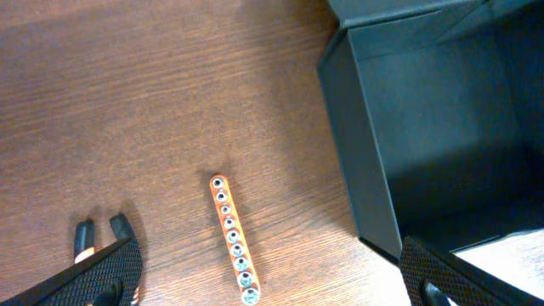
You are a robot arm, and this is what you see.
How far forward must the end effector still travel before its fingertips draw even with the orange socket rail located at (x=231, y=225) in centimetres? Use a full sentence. The forward offset of the orange socket rail located at (x=231, y=225) from the gripper's fingertips along the approach axis is 13 cm.
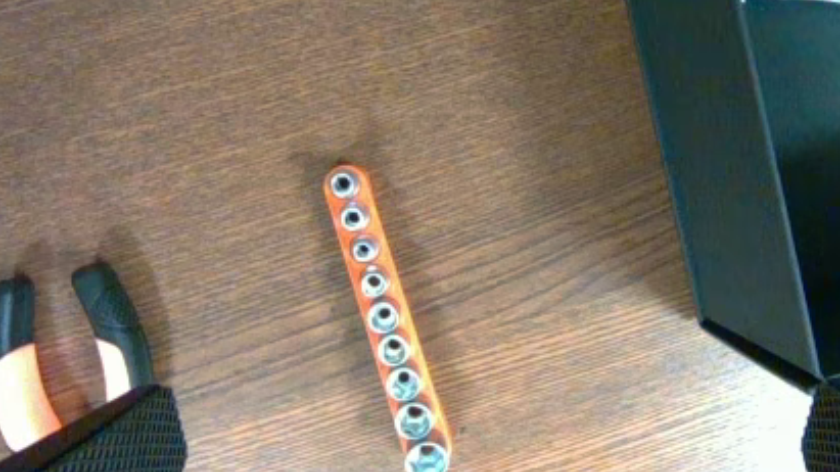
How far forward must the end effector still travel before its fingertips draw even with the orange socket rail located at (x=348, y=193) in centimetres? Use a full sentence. The forward offset of the orange socket rail located at (x=348, y=193) from the gripper's fingertips along the approach axis is 14 cm.
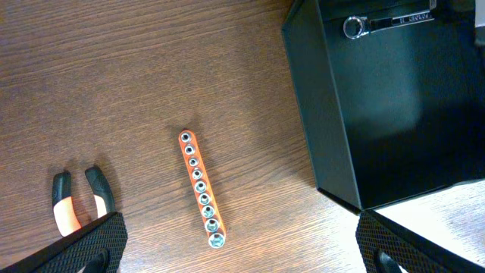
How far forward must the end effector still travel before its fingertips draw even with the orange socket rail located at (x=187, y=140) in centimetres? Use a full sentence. The forward offset of the orange socket rail located at (x=187, y=140) from the gripper's fingertips along the approach axis is 14 cm.
